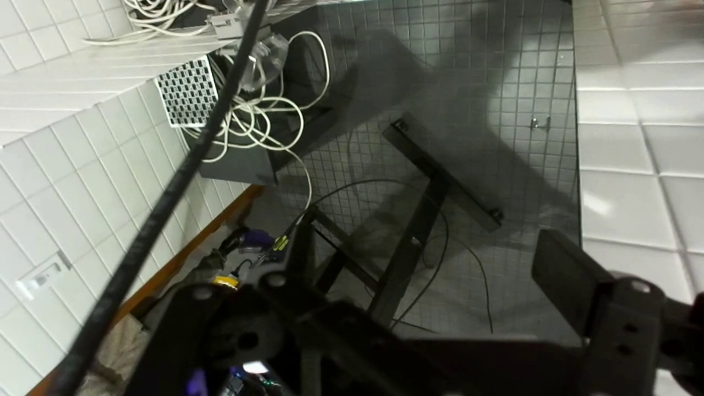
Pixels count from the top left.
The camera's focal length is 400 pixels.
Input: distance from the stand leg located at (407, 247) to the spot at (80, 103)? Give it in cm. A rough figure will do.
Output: 90 cm.
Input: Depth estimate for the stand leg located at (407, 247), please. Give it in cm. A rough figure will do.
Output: 121 cm.
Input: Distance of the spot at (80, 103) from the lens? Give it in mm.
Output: 907 mm.
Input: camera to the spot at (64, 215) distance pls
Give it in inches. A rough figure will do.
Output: 45 in.
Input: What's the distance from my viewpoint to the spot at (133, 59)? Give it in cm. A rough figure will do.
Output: 112 cm.
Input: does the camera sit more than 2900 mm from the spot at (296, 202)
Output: No.
